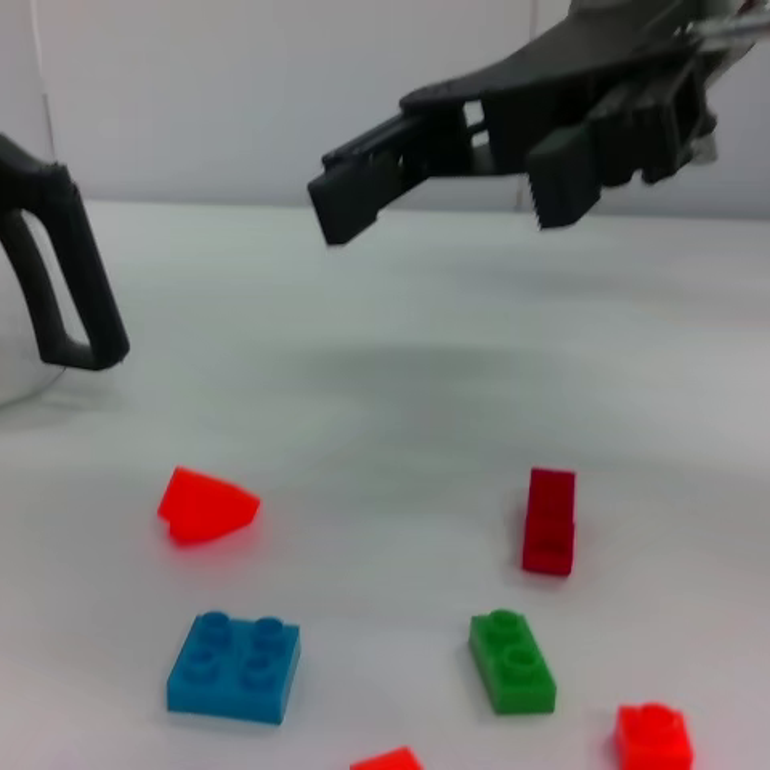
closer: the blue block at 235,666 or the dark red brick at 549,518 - The blue block.
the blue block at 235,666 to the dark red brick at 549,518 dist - 126 mm.
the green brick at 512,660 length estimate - 31 mm.
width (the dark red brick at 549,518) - 16 mm.
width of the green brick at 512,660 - 19 mm.
